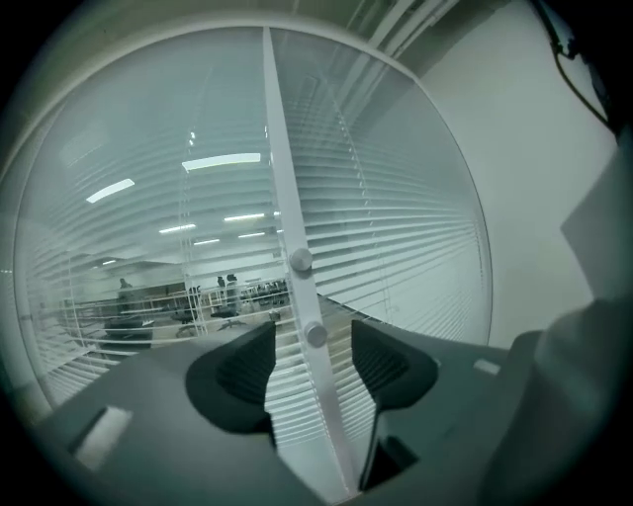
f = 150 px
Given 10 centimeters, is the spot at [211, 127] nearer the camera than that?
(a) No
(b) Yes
a
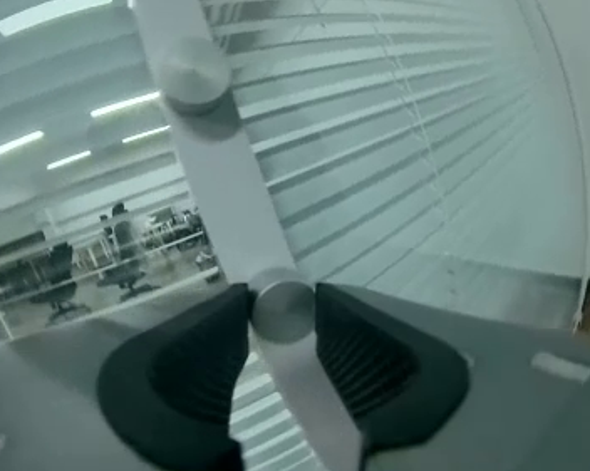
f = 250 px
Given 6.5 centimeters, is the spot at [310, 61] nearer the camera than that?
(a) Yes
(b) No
b
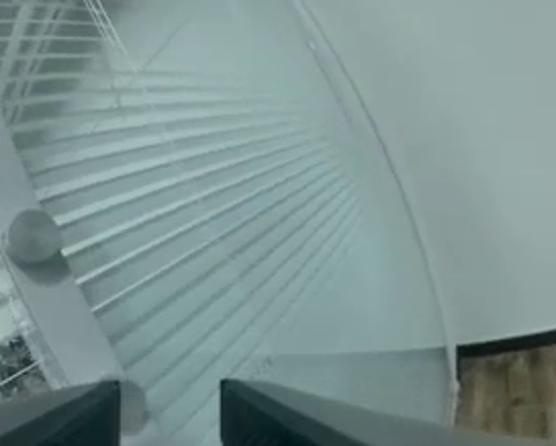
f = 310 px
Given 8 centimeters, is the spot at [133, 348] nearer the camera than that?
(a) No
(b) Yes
a
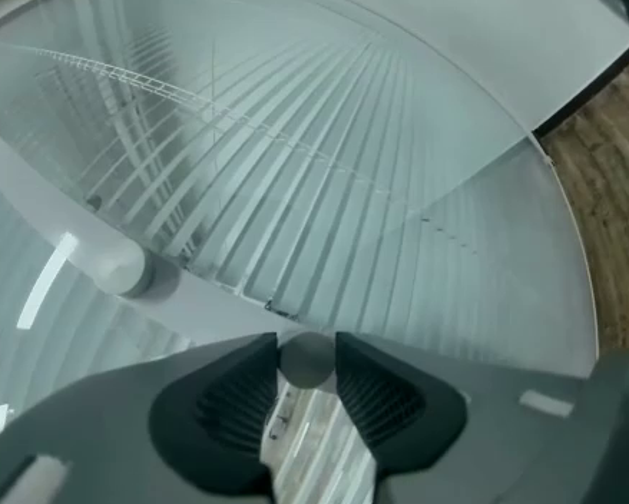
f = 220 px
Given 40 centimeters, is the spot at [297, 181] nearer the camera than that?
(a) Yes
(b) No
a
